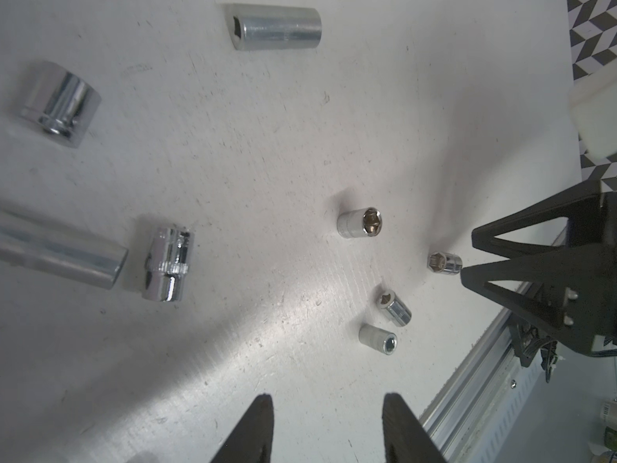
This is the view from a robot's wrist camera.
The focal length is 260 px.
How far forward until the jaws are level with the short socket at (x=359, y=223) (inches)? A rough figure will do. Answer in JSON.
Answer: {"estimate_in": 3}
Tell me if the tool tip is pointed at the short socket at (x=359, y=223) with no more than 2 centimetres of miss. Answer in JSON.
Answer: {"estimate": false}
